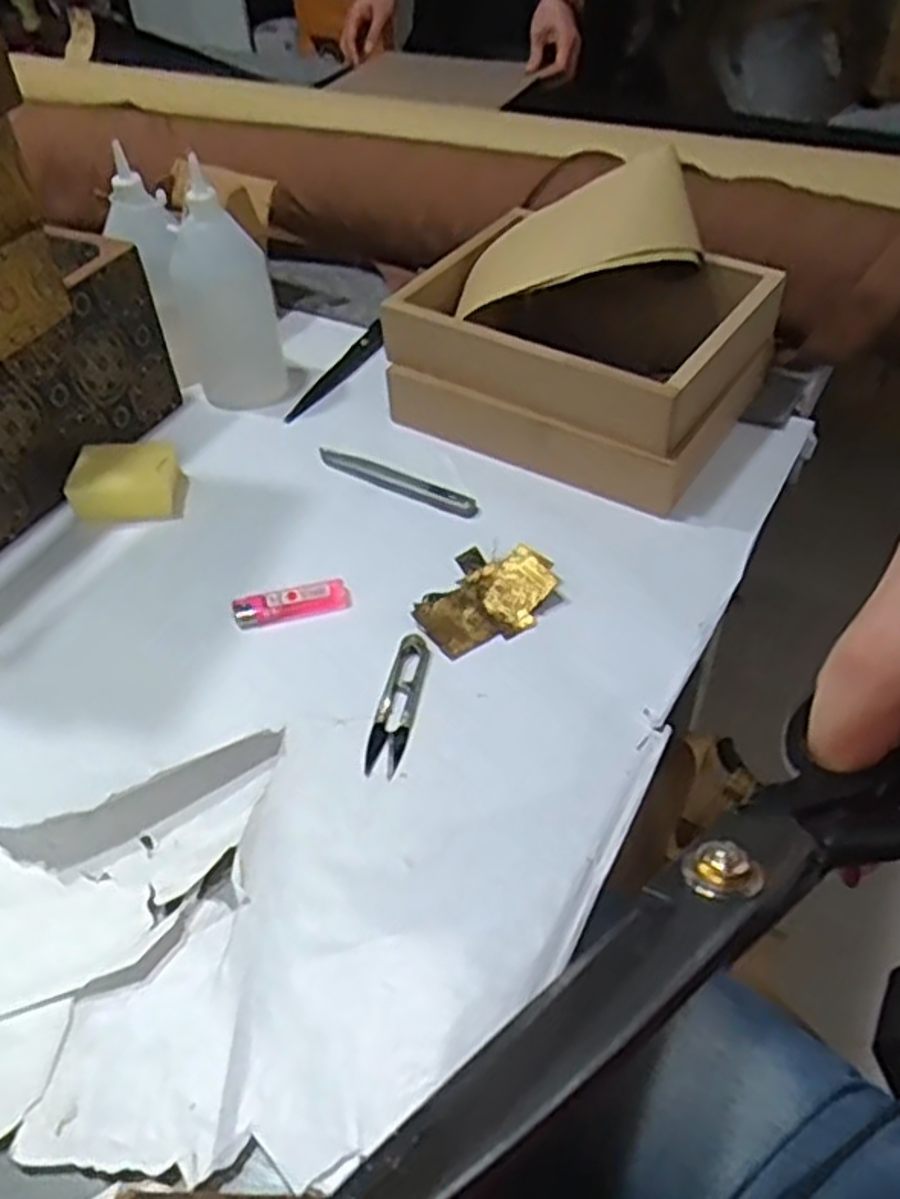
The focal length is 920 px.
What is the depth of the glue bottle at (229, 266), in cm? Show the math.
Endpoints: (193, 153), (244, 410)
Actual size ~ 21.9 cm
Size in the image = sqrt((244 - 193)**2 + (410 - 153)**2) = 262 px
Distance from the camera = focal length * actual size / size in the image = 920 * 21.9 / 262 = 76.9 cm
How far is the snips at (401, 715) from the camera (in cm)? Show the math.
Endpoints: (413, 633), (370, 775)
Actual size ~ 9.3 cm
Size in the image = sqrt((413 - 370)**2 + (775 - 633)**2) = 148 px
Distance from the camera = focal length * actual size / size in the image = 920 * 9.3 / 148 = 57.8 cm
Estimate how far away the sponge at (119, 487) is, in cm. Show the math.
Endpoints: (64, 487), (187, 479)
Actual size ~ 9.5 cm
Size in the image = sqrt((187 - 64)**2 + (487 - 479)**2) = 123 px
Distance from the camera = focal length * actual size / size in the image = 920 * 9.5 / 123 = 71.1 cm
